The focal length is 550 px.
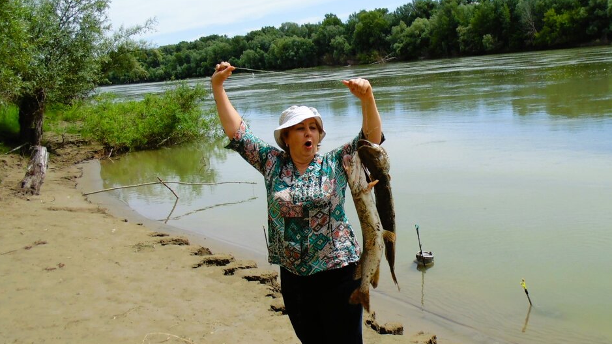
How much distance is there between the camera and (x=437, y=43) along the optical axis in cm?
7536

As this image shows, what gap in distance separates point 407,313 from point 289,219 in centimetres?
349

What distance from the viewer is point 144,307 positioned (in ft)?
18.1

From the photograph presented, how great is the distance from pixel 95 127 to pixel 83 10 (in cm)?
389

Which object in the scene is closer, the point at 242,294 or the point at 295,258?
the point at 295,258

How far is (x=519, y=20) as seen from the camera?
6829 cm

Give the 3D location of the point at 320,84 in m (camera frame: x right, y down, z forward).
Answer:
(1.21, -7.33, 45.83)

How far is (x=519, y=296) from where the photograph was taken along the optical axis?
239 inches

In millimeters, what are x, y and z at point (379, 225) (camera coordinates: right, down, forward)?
(426, 310, 3155)

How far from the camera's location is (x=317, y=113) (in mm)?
3057

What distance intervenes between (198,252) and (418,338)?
382cm

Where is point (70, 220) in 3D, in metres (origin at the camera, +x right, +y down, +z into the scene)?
(-3.95, 0.82, 9.45)

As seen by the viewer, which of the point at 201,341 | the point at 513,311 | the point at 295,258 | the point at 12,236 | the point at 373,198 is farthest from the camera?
the point at 12,236

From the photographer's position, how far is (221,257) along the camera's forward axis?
7.38 m

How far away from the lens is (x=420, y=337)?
4960 mm

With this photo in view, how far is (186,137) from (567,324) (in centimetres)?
1672

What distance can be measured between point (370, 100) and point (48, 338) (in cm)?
355

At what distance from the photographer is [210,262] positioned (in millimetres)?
7291

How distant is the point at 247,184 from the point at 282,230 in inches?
410

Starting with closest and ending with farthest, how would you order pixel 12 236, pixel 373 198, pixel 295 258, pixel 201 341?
1. pixel 295 258
2. pixel 373 198
3. pixel 201 341
4. pixel 12 236

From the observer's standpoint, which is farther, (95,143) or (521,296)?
(95,143)

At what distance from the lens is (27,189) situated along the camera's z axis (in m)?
11.9
